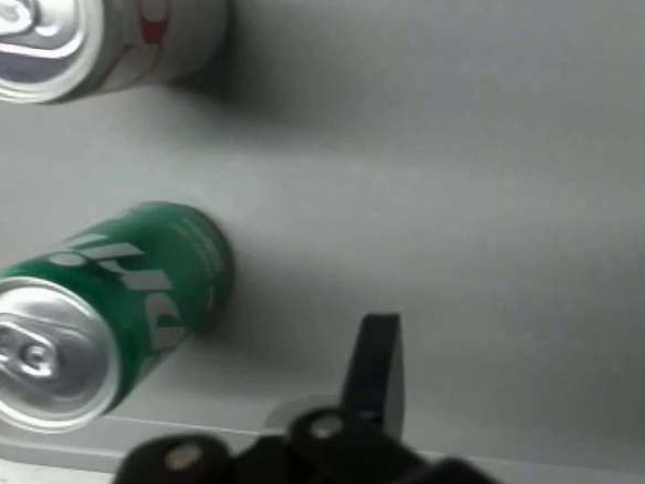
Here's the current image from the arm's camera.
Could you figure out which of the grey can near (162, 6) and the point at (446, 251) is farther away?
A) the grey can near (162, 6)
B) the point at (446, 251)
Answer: B
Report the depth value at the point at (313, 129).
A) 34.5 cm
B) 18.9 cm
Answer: A
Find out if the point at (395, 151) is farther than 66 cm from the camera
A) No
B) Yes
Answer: A
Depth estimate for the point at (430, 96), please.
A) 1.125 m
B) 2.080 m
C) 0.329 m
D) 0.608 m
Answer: C
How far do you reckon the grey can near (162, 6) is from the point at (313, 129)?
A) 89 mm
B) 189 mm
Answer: A
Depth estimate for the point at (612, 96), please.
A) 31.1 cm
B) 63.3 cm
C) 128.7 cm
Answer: A
